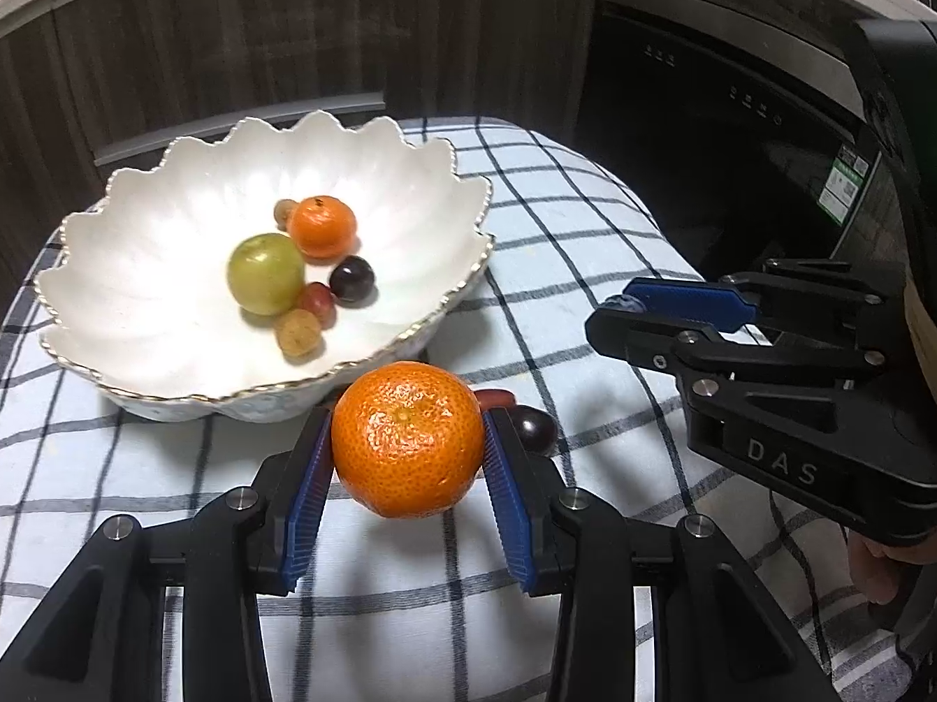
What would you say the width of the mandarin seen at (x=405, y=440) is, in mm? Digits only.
41
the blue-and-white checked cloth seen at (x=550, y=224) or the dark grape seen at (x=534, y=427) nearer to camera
dark grape
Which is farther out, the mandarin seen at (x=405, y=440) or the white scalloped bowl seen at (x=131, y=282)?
white scalloped bowl
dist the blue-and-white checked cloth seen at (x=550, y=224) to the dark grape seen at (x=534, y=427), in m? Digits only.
0.196
